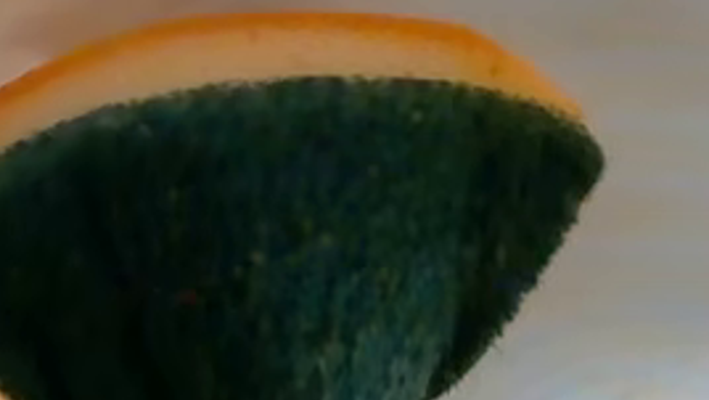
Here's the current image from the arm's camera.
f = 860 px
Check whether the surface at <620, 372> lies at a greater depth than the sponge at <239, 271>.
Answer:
yes
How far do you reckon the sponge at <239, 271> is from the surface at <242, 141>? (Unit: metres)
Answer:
about 0.010 m
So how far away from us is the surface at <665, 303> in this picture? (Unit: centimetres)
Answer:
about 11.0 cm
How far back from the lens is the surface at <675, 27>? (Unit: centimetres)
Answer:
about 10.4 cm
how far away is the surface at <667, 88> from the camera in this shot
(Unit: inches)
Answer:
about 4.2 in
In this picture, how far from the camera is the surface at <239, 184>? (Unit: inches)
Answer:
about 2.6 in
